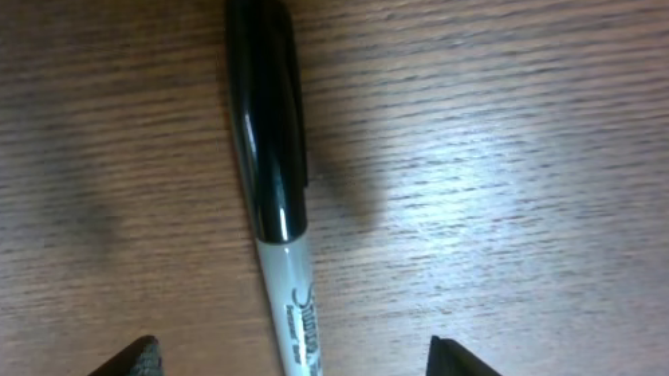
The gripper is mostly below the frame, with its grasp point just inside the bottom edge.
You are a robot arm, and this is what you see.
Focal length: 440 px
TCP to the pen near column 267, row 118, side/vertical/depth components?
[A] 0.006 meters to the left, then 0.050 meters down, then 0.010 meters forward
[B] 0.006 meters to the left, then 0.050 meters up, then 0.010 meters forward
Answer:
[B] 0.006 meters to the left, then 0.050 meters up, then 0.010 meters forward
